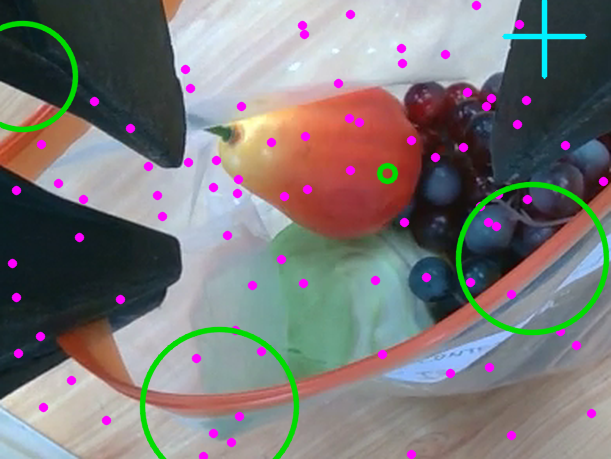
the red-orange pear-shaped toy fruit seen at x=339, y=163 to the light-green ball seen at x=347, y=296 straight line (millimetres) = 61
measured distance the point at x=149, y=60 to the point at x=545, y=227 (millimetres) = 163
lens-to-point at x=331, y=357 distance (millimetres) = 255
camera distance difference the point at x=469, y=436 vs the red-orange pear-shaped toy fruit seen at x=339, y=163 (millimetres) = 99
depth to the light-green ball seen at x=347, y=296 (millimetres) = 254
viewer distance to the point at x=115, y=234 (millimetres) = 127
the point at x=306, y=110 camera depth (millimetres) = 221
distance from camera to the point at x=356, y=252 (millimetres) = 258
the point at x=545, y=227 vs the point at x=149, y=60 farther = point at x=545, y=227
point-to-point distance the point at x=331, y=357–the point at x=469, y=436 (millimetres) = 117
